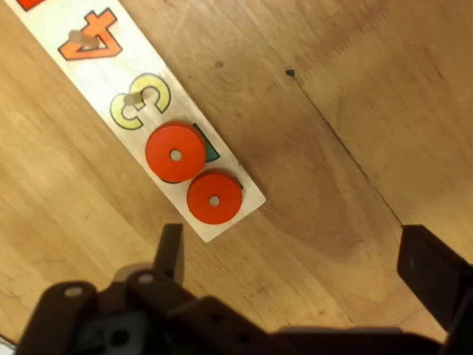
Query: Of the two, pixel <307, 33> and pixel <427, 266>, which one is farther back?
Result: Pixel <307, 33>
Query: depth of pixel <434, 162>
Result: 29.2 centimetres
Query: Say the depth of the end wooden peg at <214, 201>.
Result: 26.2 centimetres
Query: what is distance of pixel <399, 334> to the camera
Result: 9.7 centimetres
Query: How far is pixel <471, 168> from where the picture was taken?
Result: 29.5 centimetres
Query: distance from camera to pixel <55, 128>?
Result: 26.4 centimetres
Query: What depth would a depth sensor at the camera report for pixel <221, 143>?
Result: 27.2 centimetres
